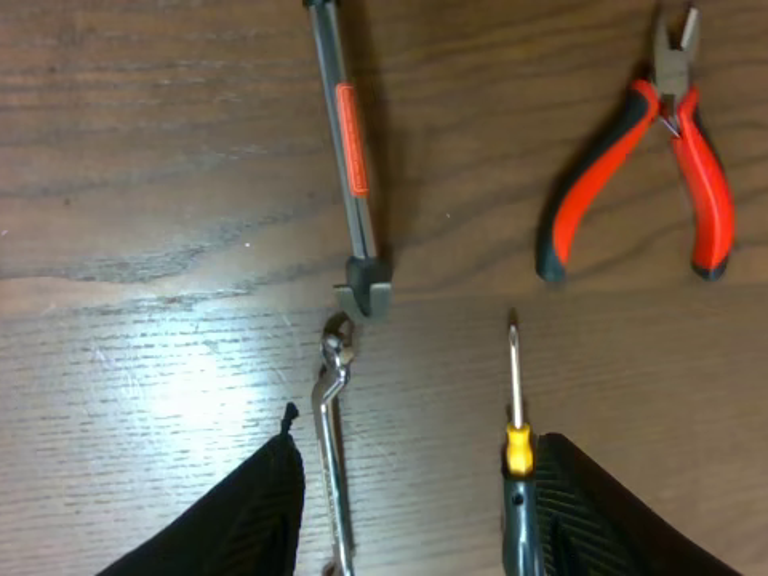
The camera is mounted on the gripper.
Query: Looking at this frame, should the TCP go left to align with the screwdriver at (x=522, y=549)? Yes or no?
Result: No.
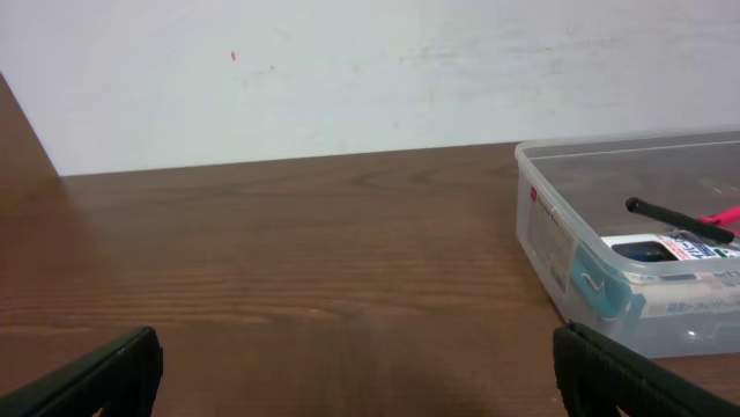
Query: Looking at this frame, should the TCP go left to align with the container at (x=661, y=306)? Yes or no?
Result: No.
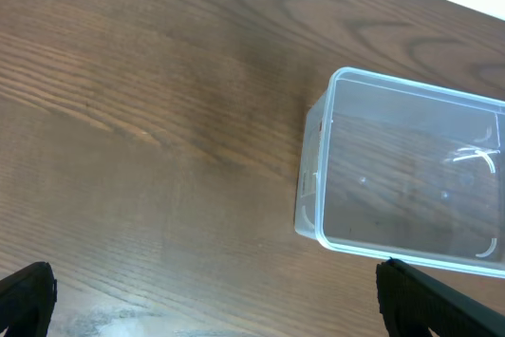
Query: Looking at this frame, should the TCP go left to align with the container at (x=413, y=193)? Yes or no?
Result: No.
